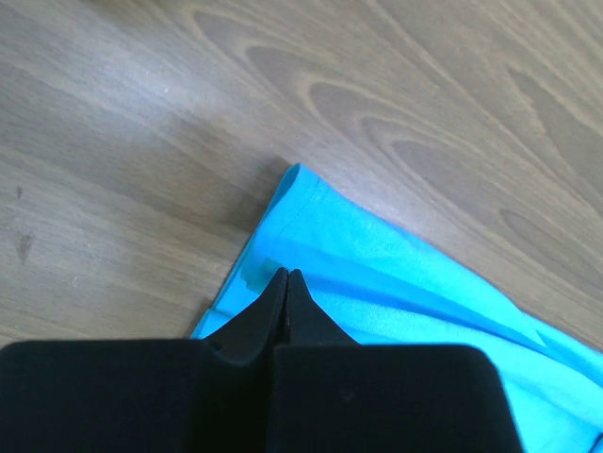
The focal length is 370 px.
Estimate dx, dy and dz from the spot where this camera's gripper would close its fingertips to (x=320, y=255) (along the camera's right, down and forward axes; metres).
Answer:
(0.016, -0.005, 0.055)

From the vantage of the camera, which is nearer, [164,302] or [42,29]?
[42,29]

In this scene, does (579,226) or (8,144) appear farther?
(579,226)

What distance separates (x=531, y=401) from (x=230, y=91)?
319 millimetres

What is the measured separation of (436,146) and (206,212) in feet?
0.456

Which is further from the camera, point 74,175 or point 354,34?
point 354,34

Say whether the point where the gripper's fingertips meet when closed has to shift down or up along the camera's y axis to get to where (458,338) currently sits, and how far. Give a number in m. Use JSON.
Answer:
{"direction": "down", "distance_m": 0.053}

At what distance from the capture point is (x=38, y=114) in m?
0.157

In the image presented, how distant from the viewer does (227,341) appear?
77 millimetres

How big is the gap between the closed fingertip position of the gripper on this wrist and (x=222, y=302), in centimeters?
6.5

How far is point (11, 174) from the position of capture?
159 mm

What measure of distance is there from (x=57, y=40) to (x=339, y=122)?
0.133 m

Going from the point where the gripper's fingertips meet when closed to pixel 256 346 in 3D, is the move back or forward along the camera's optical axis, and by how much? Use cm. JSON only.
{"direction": "back", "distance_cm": 7.5}

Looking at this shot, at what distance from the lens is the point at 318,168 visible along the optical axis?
0.658 feet

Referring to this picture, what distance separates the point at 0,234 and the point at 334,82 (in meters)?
0.174

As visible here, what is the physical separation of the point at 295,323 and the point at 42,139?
0.147 metres

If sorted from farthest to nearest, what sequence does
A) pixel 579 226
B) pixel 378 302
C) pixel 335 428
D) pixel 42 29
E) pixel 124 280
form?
pixel 579 226 > pixel 378 302 > pixel 124 280 > pixel 42 29 > pixel 335 428

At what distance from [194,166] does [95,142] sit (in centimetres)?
4.4

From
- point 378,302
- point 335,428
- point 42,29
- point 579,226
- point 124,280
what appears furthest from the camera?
point 579,226

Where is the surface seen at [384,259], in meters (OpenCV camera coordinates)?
(0.047, 0.016, 0.215)

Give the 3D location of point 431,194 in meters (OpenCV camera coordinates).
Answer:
(0.079, -0.022, 0.226)

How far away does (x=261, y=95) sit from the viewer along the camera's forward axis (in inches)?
7.22

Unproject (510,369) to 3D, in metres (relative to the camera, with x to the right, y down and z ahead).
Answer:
(0.150, 0.100, 0.265)

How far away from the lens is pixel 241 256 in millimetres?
198

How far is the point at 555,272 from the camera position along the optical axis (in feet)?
0.900

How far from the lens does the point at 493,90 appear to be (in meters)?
0.223

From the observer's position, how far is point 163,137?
6.86 inches
